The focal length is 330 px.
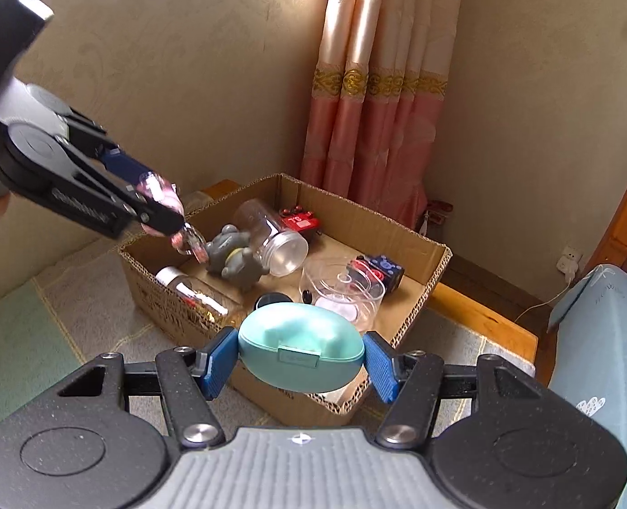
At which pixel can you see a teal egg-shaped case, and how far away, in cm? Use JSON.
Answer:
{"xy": [301, 349], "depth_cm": 12.3}

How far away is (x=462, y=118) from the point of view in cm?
107.3

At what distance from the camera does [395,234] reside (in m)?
0.399

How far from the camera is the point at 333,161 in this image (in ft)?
2.280

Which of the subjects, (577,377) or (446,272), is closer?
(577,377)

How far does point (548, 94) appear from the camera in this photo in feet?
2.782

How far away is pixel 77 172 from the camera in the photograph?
5.33 inches

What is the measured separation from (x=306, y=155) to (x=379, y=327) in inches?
19.00

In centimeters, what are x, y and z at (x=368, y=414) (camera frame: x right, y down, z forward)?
(5.0, 14.4, 27.6)

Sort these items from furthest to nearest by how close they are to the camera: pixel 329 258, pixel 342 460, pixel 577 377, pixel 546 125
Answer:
pixel 546 125
pixel 577 377
pixel 329 258
pixel 342 460

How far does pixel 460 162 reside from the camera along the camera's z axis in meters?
1.154

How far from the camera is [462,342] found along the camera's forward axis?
353 mm

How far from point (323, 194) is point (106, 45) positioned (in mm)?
350

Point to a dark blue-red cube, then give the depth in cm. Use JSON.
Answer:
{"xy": [382, 267], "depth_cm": 37.1}

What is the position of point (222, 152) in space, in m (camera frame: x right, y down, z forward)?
(-0.164, -0.186, 0.578)

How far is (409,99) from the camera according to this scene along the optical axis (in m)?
0.766

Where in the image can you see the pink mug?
[160, 189]

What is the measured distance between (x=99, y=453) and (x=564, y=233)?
1.397m

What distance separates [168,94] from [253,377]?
0.410m

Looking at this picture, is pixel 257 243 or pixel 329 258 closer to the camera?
pixel 257 243
